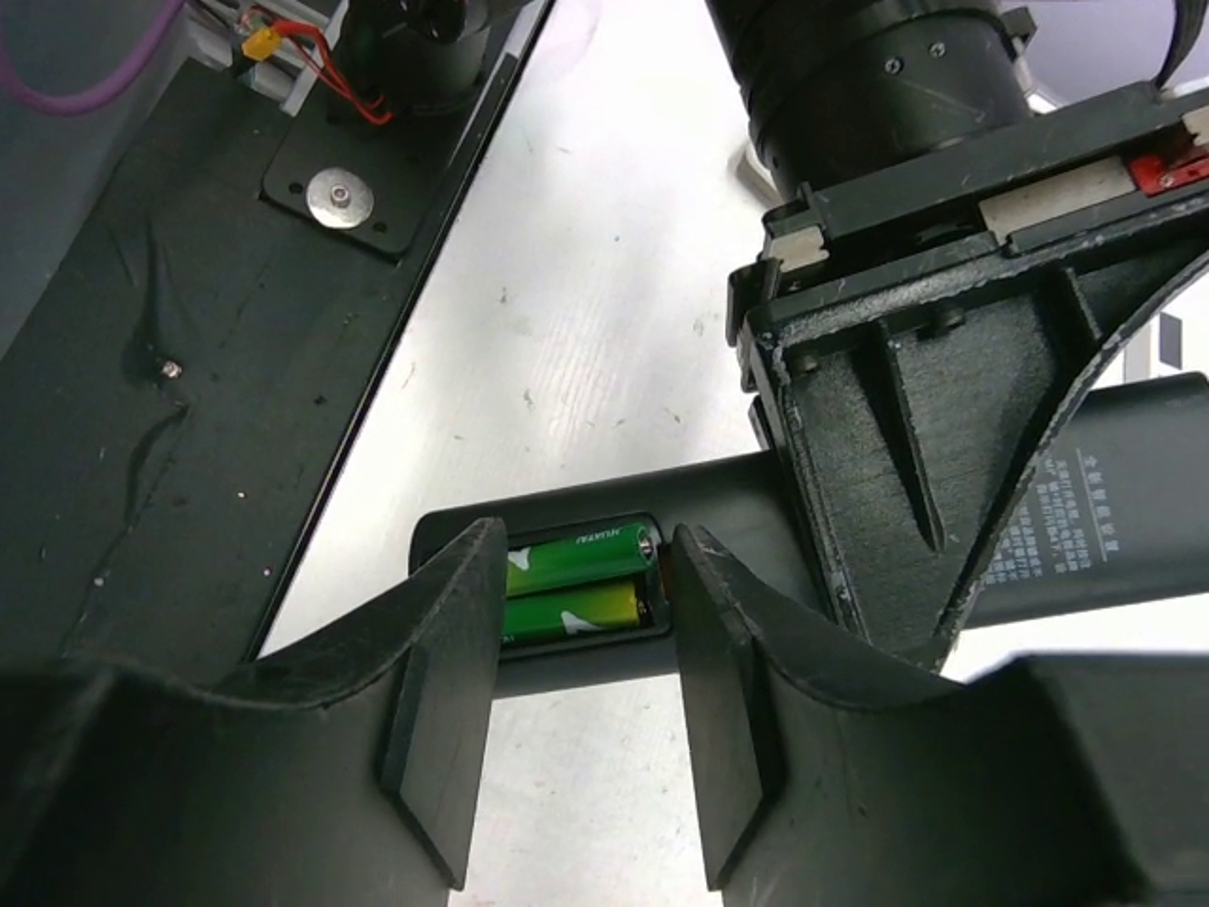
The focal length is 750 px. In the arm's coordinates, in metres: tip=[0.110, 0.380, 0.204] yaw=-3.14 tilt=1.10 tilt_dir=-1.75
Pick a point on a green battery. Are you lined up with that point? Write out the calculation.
Green battery: pixel (614, 552)
Spot straight below the gripper: (568, 548)
Gap right in the image ≈ 0.008 m
Gap up in the image ≈ -0.001 m
Image right, in the arm's axes = (cos(yaw), sin(yaw)) = (cos(-3.14), sin(-3.14)) = (-1.000, -0.002)
Image up, in the arm's axes = (-sin(yaw), cos(yaw)) = (0.002, -1.000)
Move = gap right × image right + gap up × image up = 0.008 × (-1.000, -0.002) + (-0.001) × (0.002, -1.000) = (-0.008, 0.001) m
Goal = tip + move = (0.110, 0.380) + (-0.008, 0.001) = (0.102, 0.381) m
Distance to move = √((-0.008)² + 0.001²) = 0.008 m
Lined up (within 0.02 m)? 0.008 < 0.02, so yes
